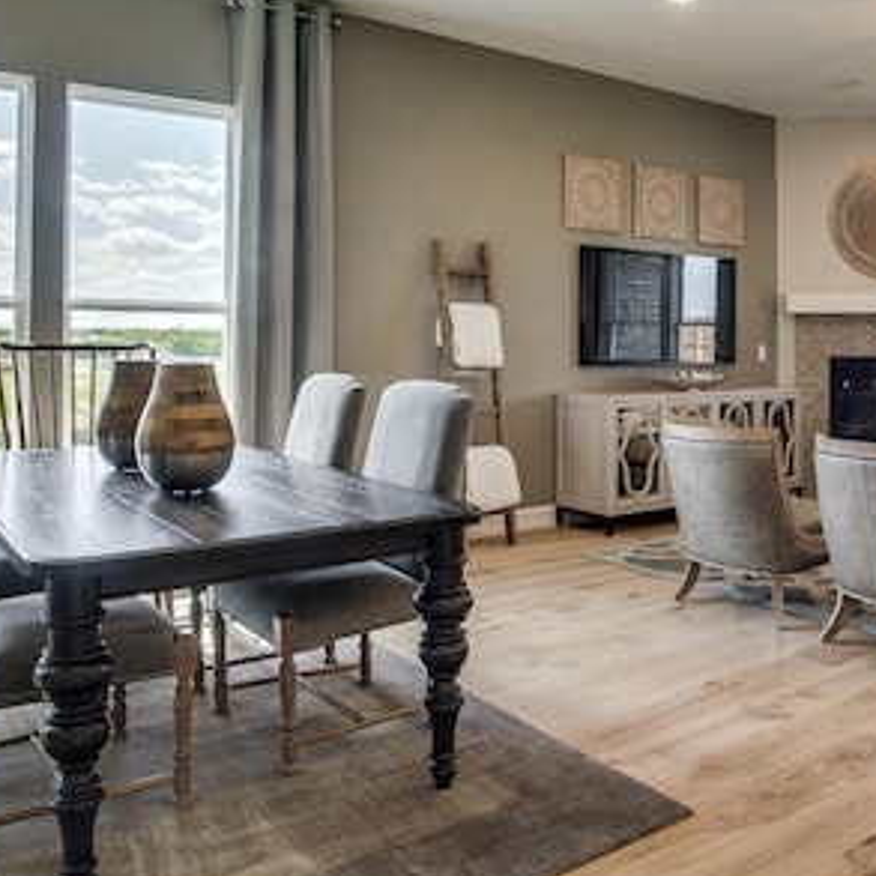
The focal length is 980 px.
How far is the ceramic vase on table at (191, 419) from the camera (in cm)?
248.4
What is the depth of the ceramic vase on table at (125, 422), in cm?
287.3
